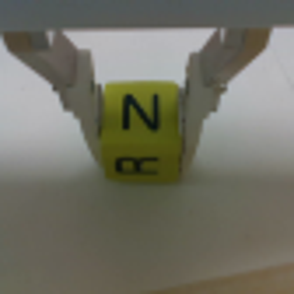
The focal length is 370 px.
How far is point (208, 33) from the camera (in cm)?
23.8
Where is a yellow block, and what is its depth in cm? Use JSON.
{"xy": [141, 141], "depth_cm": 15.2}
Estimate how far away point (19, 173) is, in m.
0.185
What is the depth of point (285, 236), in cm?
16.9
